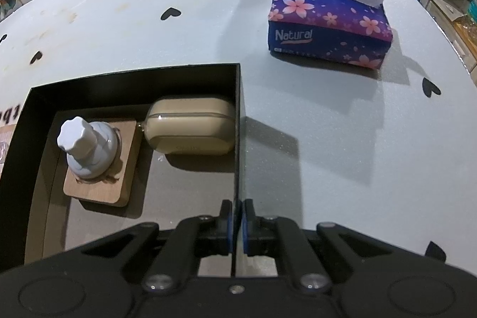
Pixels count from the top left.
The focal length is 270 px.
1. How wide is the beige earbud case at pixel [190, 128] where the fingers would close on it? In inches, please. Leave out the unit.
1.6
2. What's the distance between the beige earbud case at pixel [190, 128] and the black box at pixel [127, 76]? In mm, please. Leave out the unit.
58
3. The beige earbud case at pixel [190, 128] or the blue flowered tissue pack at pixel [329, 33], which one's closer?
beige earbud case
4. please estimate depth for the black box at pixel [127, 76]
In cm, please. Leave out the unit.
16.9
